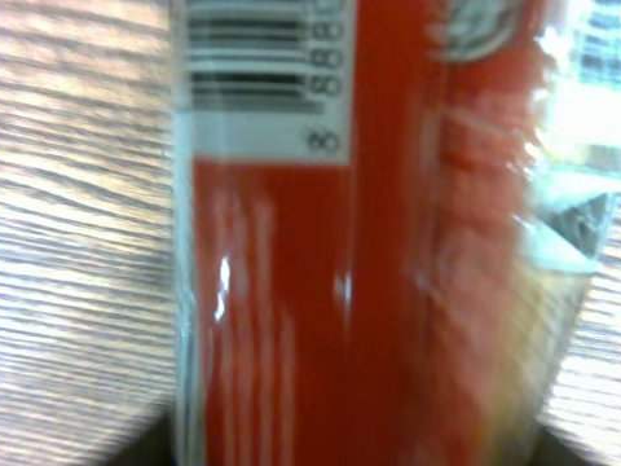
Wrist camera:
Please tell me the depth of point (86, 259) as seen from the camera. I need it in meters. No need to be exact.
About 0.11 m.

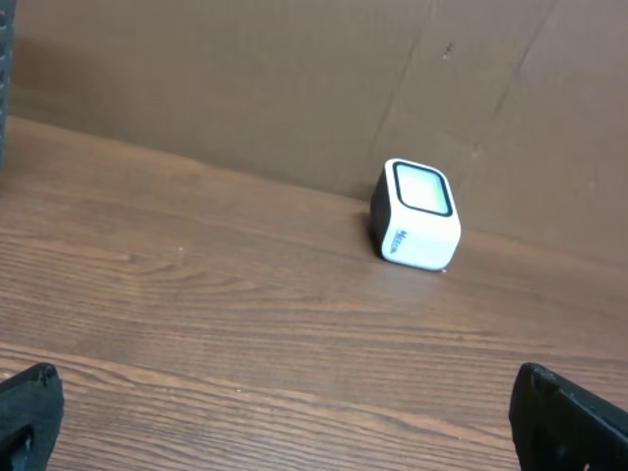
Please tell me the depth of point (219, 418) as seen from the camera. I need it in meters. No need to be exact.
About 0.27 m.

